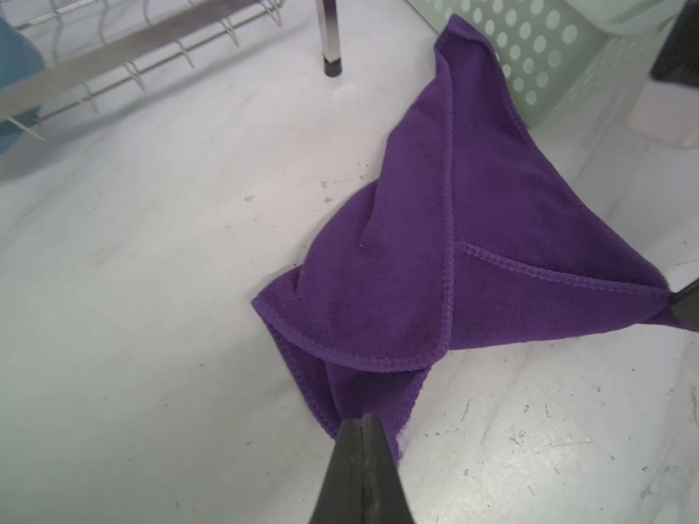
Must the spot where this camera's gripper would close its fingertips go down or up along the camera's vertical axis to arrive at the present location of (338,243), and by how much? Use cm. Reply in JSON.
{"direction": "up", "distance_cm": 6.1}

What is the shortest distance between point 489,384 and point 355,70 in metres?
0.244

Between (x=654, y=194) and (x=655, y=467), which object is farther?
(x=654, y=194)

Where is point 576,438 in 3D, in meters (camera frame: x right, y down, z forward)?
(0.131, 0.096, 0.170)

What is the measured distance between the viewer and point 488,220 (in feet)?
0.609

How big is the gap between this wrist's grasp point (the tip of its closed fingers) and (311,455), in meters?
0.089

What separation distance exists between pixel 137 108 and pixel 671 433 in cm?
41.9

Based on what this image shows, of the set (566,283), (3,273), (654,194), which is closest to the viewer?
(566,283)

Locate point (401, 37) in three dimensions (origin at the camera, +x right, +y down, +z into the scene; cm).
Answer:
(4.6, -18.5, 25.9)

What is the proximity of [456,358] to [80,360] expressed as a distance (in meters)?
0.230

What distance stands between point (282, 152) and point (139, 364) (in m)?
0.163

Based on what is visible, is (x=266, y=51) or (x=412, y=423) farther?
(x=266, y=51)

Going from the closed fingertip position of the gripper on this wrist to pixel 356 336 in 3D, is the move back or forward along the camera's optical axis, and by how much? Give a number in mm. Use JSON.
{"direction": "forward", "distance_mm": 61}

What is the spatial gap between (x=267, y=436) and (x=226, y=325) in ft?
0.217

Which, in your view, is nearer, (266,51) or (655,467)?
(655,467)

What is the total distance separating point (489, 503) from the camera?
160mm

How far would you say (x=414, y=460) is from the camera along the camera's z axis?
165 mm

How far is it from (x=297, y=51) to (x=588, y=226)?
25.3 centimetres

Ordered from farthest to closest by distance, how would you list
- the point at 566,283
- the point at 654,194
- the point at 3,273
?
the point at 654,194, the point at 3,273, the point at 566,283

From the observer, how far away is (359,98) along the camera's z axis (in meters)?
0.238

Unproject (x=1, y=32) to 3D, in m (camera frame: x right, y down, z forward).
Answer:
(-0.197, -0.122, 0.164)

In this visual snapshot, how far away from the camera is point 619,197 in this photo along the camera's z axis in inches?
8.51

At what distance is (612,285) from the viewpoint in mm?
154

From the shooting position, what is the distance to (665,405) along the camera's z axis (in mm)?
176

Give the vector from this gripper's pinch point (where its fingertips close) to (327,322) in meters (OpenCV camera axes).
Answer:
(-0.011, -0.020, 0.065)

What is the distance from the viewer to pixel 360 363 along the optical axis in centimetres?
14.6

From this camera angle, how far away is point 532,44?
19.4 cm
